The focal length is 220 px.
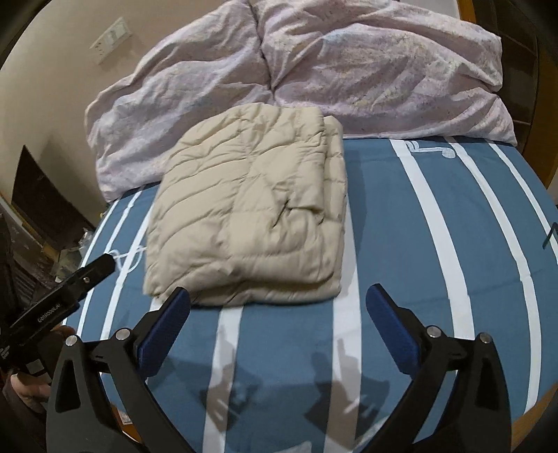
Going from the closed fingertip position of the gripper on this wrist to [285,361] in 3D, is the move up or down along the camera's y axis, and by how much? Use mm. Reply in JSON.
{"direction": "down", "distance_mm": 94}

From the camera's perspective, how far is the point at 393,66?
0.237 m

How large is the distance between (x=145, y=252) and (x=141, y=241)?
4.1cm

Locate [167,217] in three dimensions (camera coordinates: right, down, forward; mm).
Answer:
(-136, -12, 237)

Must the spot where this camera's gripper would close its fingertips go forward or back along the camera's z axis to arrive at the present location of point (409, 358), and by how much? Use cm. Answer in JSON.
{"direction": "back", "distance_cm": 7.1}

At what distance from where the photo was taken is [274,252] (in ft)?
0.577

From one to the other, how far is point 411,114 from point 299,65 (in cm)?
21.6

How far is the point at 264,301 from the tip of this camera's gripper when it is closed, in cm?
10.0

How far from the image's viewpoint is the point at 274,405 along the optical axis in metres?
0.148

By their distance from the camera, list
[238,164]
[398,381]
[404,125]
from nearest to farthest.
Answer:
[398,381]
[238,164]
[404,125]

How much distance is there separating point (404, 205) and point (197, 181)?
265mm

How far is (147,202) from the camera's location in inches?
17.69

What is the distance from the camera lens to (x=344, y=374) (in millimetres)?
153

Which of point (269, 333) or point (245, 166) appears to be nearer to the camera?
point (269, 333)

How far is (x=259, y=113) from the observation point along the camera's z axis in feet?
0.938

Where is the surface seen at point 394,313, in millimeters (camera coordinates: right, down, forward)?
(50, 37, 77)

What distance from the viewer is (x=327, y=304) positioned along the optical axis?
0.674 ft

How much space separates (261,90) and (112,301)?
49.5 centimetres

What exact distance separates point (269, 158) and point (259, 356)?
0.697ft

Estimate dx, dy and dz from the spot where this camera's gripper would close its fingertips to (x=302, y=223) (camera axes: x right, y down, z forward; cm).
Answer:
(1.9, -4.0, 5.6)

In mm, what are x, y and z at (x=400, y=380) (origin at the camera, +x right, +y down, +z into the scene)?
(109, 137, 131)

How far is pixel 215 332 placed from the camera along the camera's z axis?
0.705 feet

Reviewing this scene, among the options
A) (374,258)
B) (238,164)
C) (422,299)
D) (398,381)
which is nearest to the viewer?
(398,381)

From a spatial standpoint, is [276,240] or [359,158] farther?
[359,158]

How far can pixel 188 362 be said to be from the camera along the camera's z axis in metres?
0.192

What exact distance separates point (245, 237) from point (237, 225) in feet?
0.050
